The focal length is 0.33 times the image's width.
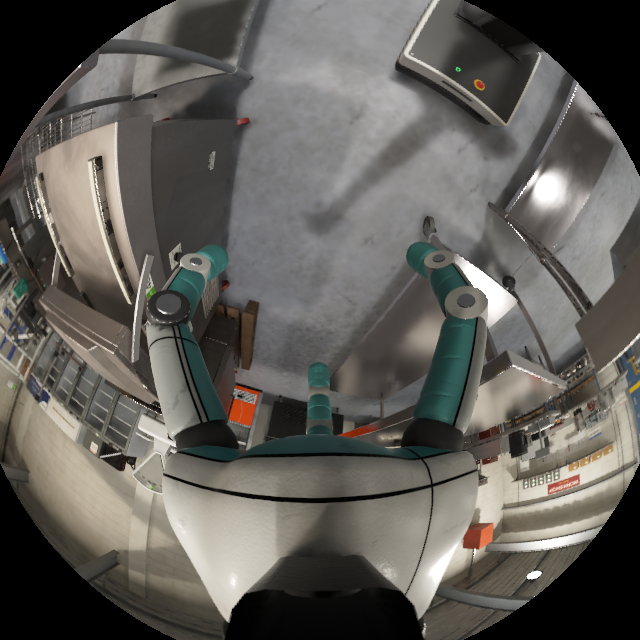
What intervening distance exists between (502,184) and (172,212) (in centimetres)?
156.0

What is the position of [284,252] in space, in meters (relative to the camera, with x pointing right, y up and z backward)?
(-0.222, 0.423, -1.266)

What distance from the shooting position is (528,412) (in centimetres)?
416.9

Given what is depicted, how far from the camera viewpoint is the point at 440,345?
6.2 cm

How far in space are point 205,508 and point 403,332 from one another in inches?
56.46

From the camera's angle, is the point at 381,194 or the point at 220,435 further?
the point at 381,194

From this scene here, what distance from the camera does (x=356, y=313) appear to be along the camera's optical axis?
1613mm

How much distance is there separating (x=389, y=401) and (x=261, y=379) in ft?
6.484

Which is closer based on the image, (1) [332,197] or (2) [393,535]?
(2) [393,535]

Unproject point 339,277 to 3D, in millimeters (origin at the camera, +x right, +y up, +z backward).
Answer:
(129, 280, -1371)

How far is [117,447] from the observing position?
1.712 metres

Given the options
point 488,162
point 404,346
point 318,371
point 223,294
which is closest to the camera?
point 318,371

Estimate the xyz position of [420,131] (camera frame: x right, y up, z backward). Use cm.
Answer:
(46.6, 87.4, -62.1)

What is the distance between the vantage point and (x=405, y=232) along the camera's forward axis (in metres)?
1.059

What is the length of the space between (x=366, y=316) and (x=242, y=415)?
240.1 cm

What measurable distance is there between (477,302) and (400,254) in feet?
4.117

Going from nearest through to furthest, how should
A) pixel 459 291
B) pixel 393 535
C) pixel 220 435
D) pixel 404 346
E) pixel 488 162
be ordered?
pixel 393 535 → pixel 220 435 → pixel 459 291 → pixel 488 162 → pixel 404 346

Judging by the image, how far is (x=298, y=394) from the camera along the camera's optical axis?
10.253 ft

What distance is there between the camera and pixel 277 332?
1.924 meters

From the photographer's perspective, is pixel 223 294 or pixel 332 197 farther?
pixel 223 294

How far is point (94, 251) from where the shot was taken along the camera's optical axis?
1.248 ft

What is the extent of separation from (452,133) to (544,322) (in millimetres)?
2128

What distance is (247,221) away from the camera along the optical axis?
1113 millimetres
